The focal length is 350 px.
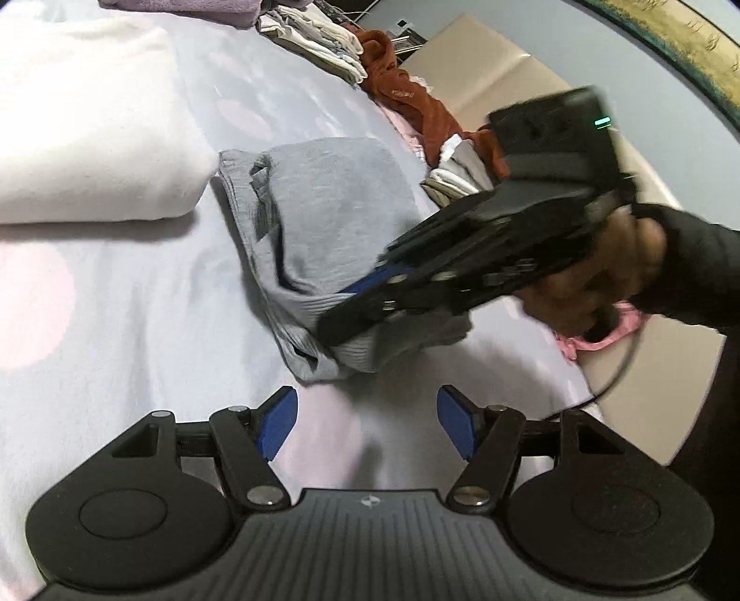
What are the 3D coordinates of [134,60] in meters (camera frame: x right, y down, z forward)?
(-0.155, -0.159, 0.151)

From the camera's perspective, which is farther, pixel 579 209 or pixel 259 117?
pixel 259 117

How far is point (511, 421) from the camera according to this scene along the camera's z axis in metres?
0.089

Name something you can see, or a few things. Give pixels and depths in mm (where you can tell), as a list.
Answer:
- bedsheet (132,301): 138 mm
- rust-brown garment (406,93): 786 mm
- grey garment (320,207): 210 mm
- folded white garment (86,136)

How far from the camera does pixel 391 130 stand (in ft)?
2.549

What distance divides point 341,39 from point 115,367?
34.20 inches

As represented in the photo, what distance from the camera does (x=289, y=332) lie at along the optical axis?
19.1cm

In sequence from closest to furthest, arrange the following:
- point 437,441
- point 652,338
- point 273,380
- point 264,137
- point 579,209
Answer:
point 579,209 → point 273,380 → point 437,441 → point 264,137 → point 652,338

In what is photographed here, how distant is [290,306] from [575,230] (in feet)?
0.484

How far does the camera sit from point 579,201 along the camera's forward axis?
137mm

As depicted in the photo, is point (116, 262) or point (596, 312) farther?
point (596, 312)

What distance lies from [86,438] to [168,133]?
142 millimetres

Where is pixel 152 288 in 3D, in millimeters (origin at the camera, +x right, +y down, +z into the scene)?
(-107, -7, 150)

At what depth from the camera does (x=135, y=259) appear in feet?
0.491

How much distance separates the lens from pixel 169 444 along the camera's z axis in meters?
0.072

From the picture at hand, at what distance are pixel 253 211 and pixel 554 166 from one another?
0.582 ft

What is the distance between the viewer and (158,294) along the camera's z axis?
0.151 metres

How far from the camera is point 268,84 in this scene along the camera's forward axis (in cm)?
41.5
